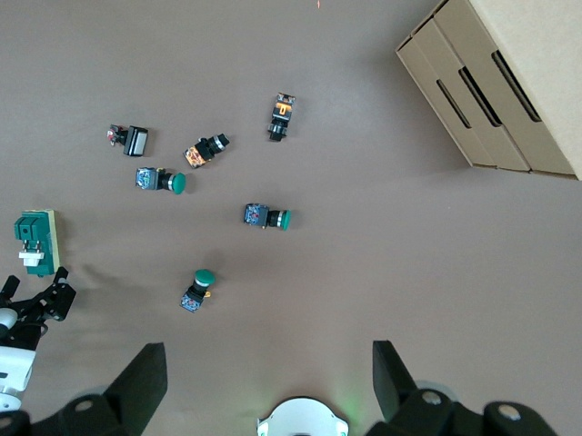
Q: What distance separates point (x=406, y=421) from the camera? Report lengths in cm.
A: Close to 9.2 centimeters.
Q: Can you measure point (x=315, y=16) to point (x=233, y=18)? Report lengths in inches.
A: I get 5.3 inches.
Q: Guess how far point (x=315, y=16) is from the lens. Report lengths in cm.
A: Depth: 57.7 centimeters.
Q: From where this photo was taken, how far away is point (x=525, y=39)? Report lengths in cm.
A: Point (x=525, y=39) sits about 34.5 centimeters away.
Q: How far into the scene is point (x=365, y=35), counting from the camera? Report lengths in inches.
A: I'd estimate 22.9 inches.
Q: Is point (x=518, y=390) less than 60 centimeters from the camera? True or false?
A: False.
